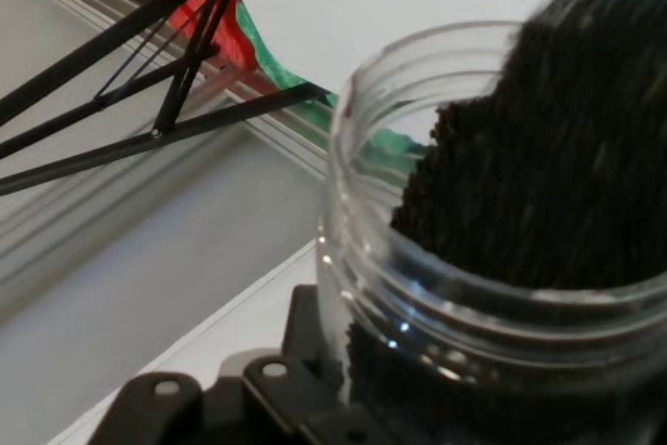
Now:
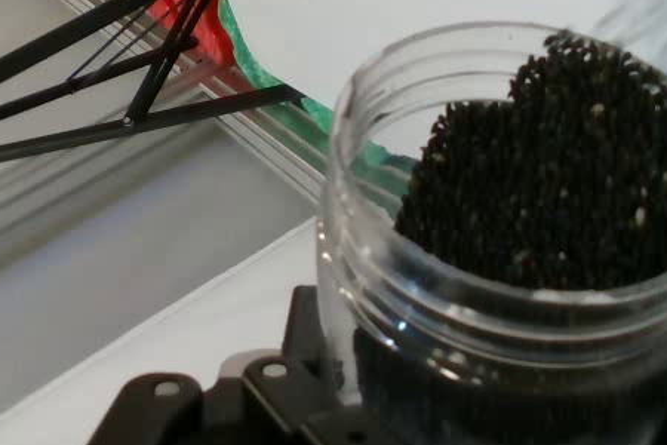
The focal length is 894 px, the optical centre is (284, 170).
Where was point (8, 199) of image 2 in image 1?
[47, 220]
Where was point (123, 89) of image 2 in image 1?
[150, 101]
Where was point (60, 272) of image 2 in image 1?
[104, 287]
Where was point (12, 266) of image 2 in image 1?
[58, 285]
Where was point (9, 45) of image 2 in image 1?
[36, 68]
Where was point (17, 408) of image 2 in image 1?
[74, 424]
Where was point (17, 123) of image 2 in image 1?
[50, 145]
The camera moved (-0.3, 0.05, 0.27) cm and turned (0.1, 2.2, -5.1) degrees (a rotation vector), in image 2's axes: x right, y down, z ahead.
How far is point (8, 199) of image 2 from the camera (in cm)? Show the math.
In image 1: (47, 220)
Lens distortion: small
Corrected for the turn = (47, 220) rotated by (-0.1, -2.2, 5.1) degrees = (6, 199)
Parallax in x = 6 - 8 = -2 px, too small to triangulate
Estimated depth ~ 101.4 cm
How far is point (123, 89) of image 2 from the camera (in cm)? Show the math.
In image 1: (150, 101)
Lens distortion: small
Corrected for the turn = (150, 101) rotated by (-0.1, -2.2, 5.1) degrees = (121, 89)
Parallax in x = 121 - 123 = -2 px, too small to triangulate
Estimated depth ~ 119.7 cm
